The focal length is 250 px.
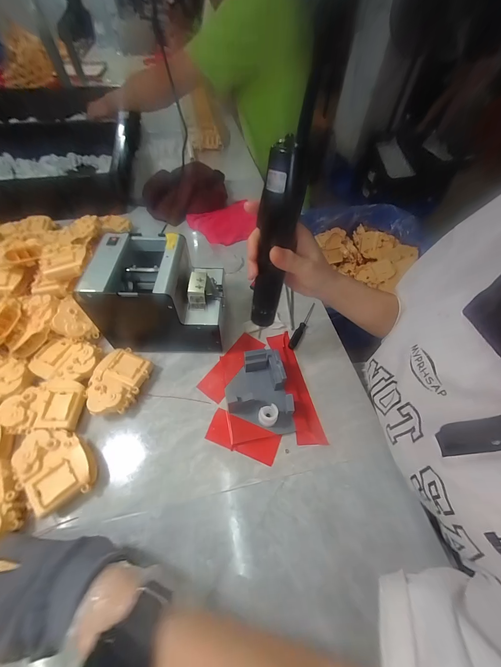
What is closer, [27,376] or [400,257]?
[27,376]

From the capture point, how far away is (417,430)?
0.890ft

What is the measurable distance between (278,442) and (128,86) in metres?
1.049

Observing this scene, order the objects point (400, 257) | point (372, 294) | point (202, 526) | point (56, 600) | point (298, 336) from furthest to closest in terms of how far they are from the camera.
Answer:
1. point (400, 257)
2. point (298, 336)
3. point (372, 294)
4. point (202, 526)
5. point (56, 600)

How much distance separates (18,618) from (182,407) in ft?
0.755

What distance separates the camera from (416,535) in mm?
300

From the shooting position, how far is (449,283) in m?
0.265

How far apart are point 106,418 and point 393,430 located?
38.9 cm

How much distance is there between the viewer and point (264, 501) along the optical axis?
1.042 feet

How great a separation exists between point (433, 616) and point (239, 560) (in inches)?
7.40

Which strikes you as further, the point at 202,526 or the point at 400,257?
the point at 400,257

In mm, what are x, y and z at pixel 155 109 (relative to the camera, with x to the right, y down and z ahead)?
(-302, -717, 809)

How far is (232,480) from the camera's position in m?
0.330

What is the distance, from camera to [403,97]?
1.778 metres

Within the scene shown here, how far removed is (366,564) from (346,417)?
0.164 meters

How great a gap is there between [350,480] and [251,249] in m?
0.320

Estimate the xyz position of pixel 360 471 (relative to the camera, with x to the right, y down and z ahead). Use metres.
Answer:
(0.147, 0.185, 0.339)

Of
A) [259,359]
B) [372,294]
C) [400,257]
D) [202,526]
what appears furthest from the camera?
[400,257]

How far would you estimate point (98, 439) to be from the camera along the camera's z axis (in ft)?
1.169

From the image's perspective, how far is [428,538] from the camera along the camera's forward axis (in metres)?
0.298

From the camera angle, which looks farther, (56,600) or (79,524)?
(79,524)

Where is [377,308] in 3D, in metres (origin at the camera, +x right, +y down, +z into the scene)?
(0.178, -0.035, 0.355)

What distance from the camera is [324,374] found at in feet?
1.367
